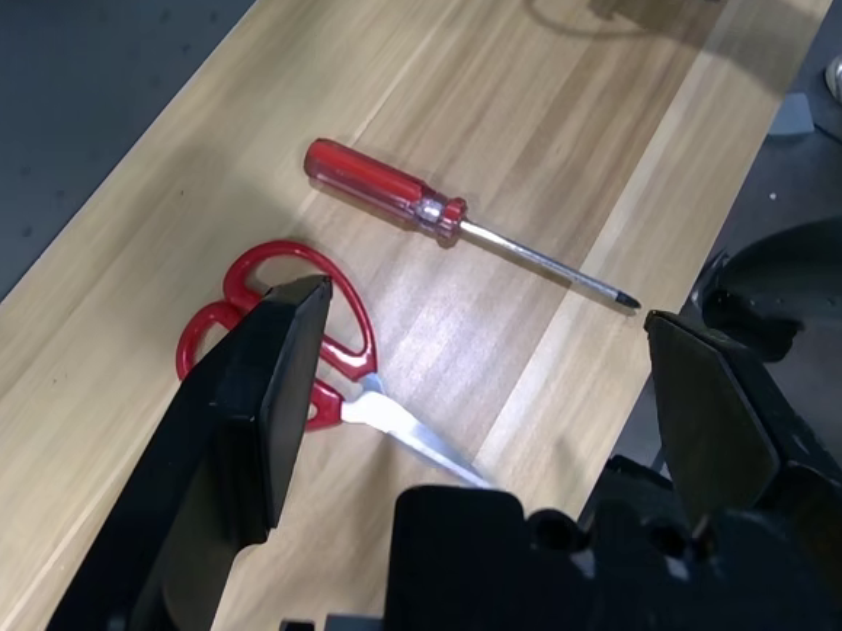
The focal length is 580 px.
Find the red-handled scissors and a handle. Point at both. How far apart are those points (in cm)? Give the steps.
Red-handled scissors: pixel (374, 409), depth ≈ 26.2 cm
Handle: pixel (367, 179), depth ≈ 28.4 cm
Difference in the image plane ≈ 10.9 cm
Depth difference = 28.4 − 26.2 = 2.2 cm
Total distance = √(difference in the image plane² + depth difference²) = √(10.9² + 2.2²) = 11.1 cm
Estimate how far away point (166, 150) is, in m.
0.307
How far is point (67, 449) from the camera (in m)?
0.269
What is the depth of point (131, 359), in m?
0.280
